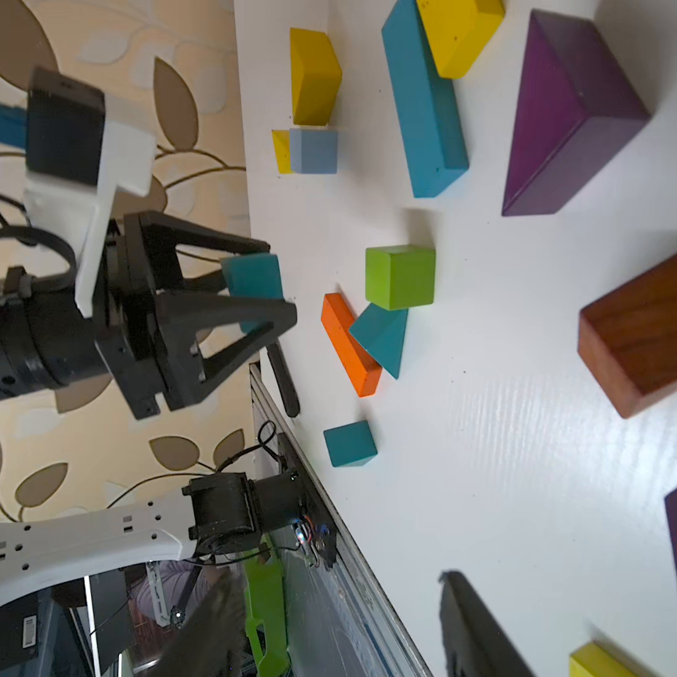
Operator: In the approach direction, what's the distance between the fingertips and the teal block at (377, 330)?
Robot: 7.3in
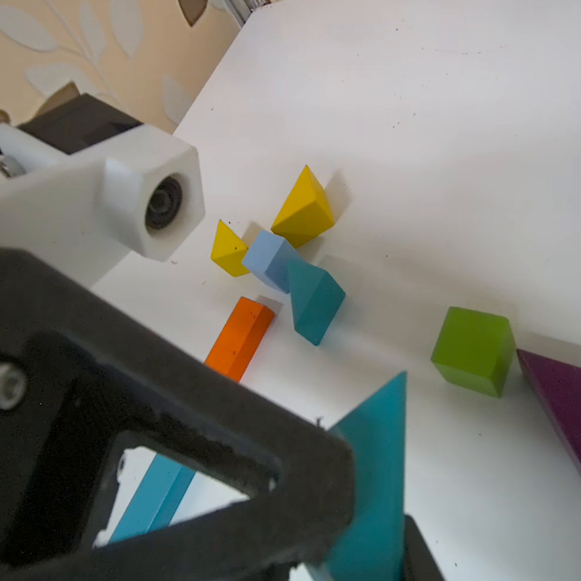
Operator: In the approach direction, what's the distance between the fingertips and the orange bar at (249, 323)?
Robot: 7.9in
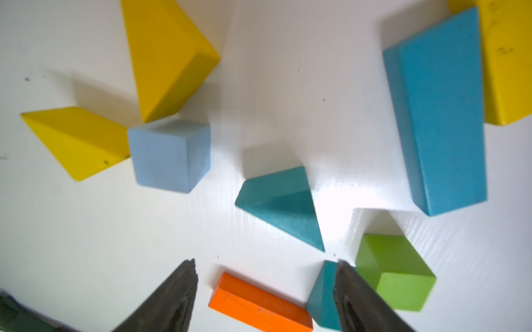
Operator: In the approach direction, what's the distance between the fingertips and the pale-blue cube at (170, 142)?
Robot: 0.8in
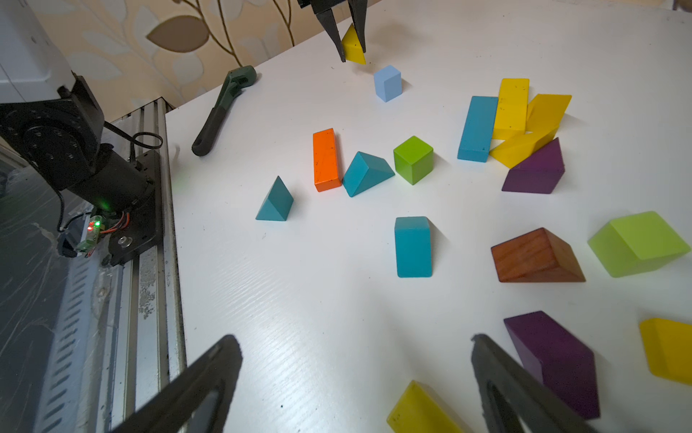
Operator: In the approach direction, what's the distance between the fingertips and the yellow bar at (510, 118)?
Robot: 8.8in
